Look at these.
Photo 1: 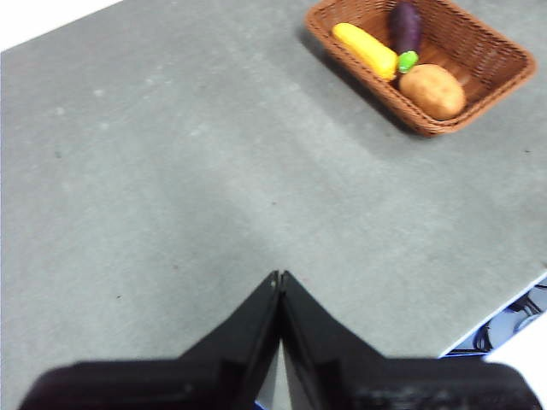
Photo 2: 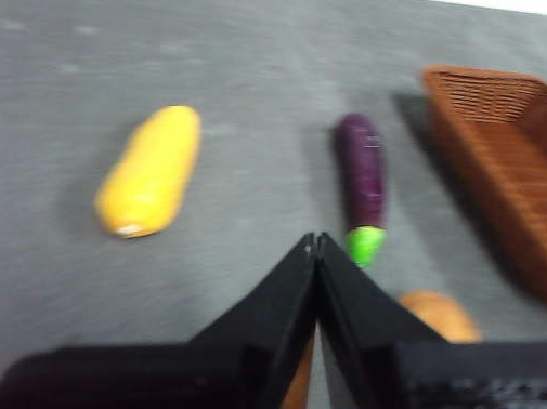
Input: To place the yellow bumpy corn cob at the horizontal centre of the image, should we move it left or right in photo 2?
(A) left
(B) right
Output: B
